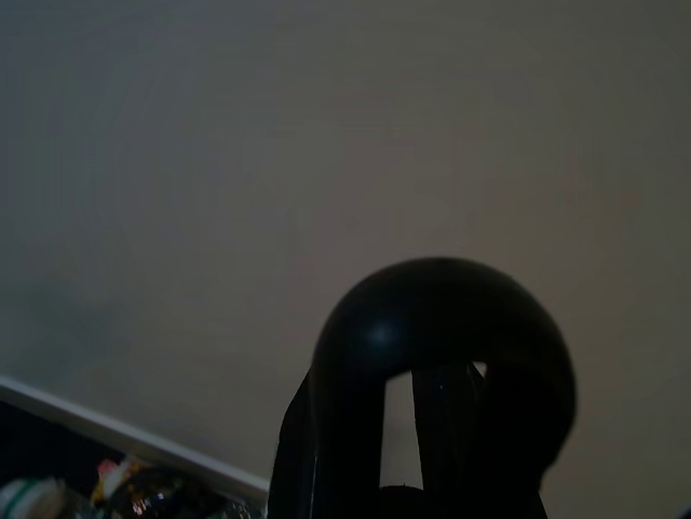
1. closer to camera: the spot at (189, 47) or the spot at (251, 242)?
The spot at (189, 47).
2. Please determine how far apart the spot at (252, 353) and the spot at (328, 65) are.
About 0.288 m.
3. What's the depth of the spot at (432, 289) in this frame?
About 0.063 m.
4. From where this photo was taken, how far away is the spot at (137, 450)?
About 0.628 m.
